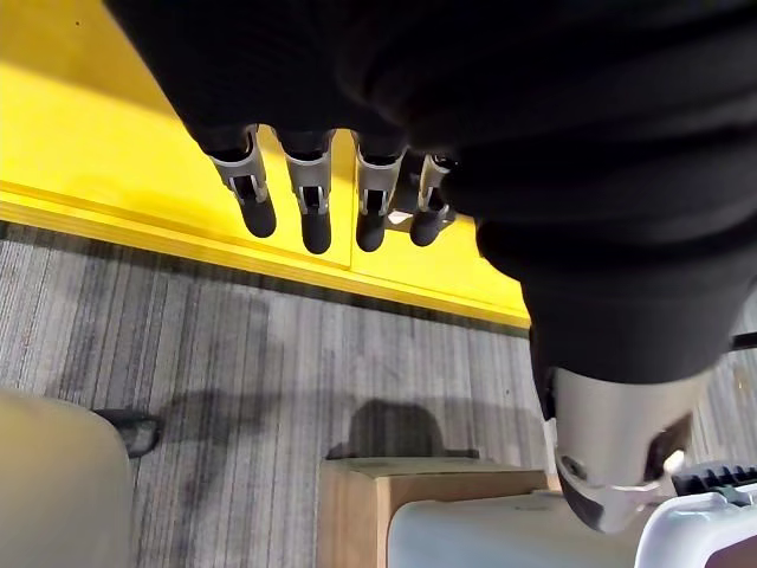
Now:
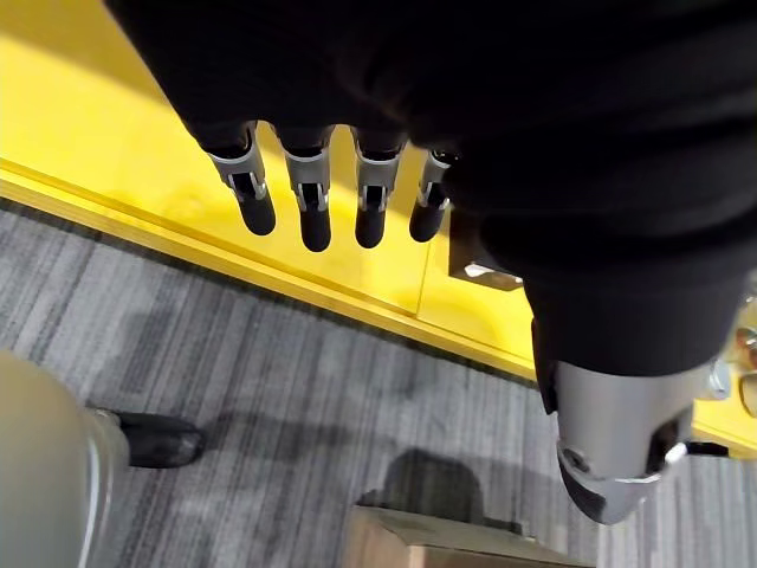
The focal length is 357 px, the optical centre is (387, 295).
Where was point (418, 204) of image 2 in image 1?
on the gripper
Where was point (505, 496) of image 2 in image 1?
[460, 428]
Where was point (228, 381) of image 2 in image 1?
[176, 365]
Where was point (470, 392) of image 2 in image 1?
[416, 339]
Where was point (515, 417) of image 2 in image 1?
[461, 357]
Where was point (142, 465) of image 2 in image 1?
hidden
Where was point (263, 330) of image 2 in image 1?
[204, 310]
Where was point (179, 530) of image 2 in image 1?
[151, 515]
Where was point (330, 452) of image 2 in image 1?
[292, 416]
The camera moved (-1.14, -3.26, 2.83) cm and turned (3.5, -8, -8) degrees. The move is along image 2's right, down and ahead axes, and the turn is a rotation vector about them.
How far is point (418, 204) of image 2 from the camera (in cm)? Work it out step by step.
In image 1: it moves with the camera, so can't triangulate
Estimated depth ~ 16.4 cm
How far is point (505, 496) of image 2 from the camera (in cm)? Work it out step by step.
In image 1: (460, 428)
Lens distortion: small
With the camera's turn undone = (460, 428) rotated by (-3.5, 8, 8) degrees = (494, 472)
Parallax in y = 472 - 496 = -24 px
Pixels from centre = 472 - 295 = 177 px
Depth = (focal length * move down - pixels from centre * move ahead) / parallax = (357 * (-3.26) - 177 * 2.83) / (-24) = (-1163.82 - 500.91) / (-24) = -1664.73 / (-24) = 69.4 cm
